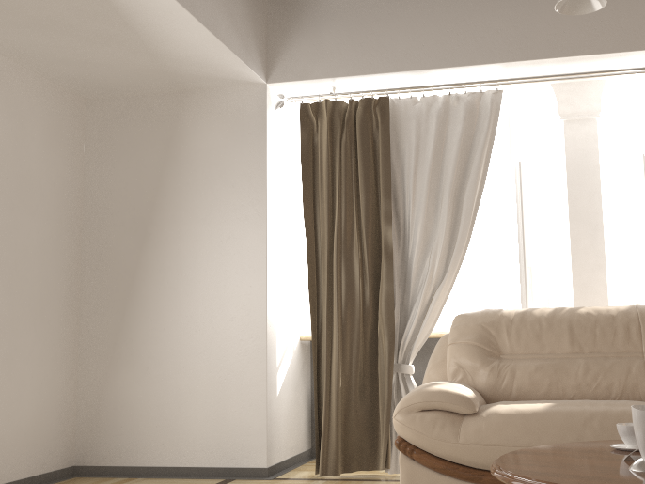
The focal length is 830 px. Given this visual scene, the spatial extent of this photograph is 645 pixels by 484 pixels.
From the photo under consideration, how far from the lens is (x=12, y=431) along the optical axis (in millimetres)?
4511

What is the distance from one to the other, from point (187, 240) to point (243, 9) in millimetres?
1388

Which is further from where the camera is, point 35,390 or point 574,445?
point 35,390

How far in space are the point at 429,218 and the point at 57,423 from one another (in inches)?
96.2

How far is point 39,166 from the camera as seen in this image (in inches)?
190

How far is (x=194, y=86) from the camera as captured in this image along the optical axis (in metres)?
5.08

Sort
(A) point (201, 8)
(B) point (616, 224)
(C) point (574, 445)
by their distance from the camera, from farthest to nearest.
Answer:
(B) point (616, 224) > (A) point (201, 8) > (C) point (574, 445)

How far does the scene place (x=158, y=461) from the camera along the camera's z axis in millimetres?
4915

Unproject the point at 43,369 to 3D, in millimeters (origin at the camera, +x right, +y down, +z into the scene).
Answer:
(-1563, 717, 4799)

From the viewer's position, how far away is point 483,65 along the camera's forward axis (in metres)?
4.70

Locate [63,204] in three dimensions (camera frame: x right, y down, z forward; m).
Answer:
(-1.54, -0.23, 5.05)

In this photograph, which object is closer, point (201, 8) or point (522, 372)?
point (522, 372)

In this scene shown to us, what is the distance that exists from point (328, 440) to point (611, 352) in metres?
1.73

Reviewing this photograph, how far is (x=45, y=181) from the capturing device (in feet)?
16.0

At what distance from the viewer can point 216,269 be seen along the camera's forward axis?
4963mm

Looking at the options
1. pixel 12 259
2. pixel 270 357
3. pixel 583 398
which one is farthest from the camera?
pixel 270 357

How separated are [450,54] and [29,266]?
8.68 feet

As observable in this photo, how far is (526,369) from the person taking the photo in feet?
12.4

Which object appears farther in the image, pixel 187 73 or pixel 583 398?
pixel 187 73

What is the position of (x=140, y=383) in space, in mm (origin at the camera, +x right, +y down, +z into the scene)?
(-1069, 835, 5003)

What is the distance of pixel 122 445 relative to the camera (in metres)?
4.99

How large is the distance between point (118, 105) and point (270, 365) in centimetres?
188

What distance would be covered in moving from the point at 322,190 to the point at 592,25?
1.80 m
